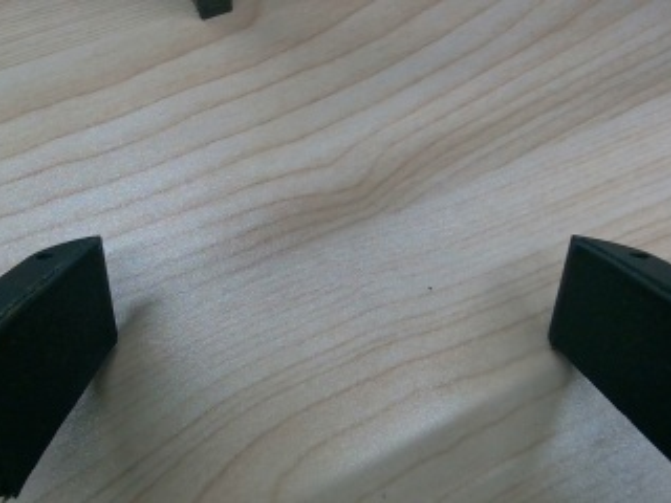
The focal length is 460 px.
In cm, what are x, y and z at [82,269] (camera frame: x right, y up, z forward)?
(-4.8, -0.3, 8.2)

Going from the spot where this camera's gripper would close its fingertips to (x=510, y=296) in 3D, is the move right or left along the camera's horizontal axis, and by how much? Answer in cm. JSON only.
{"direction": "right", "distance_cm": 5.4}

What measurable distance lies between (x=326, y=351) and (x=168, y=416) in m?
0.047

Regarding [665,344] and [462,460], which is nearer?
[665,344]

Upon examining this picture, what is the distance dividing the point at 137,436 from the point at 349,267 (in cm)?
7.7

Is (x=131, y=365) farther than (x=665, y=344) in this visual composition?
Yes

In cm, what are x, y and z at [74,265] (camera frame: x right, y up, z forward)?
(-4.8, -0.2, 7.9)

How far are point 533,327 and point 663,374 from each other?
0.063 m

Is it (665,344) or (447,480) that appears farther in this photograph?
(447,480)

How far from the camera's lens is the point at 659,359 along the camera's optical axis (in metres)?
0.079

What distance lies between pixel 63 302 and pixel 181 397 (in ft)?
0.183

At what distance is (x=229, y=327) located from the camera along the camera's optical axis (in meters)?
0.132

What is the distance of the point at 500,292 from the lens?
0.144m

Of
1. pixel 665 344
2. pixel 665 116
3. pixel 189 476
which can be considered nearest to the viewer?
pixel 665 344

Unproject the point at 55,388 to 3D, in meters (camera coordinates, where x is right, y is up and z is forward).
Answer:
(-0.048, -0.024, 0.074)

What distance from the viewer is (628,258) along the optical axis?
0.292 ft

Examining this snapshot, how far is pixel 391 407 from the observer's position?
128 mm

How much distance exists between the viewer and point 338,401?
12.7 centimetres

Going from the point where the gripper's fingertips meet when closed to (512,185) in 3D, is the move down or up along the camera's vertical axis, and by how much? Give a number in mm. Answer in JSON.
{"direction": "up", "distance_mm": 30}

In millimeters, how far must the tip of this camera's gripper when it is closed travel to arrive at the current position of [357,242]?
36

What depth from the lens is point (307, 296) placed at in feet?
0.455

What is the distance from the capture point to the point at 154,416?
0.120 meters

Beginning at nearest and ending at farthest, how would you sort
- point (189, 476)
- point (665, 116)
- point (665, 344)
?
point (665, 344) → point (189, 476) → point (665, 116)

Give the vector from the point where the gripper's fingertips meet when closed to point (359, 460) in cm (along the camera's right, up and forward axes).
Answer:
(0.7, -4.8, 0.8)

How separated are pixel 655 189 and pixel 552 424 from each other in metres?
0.091

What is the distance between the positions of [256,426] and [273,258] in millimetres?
50

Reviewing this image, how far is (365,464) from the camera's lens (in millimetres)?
121
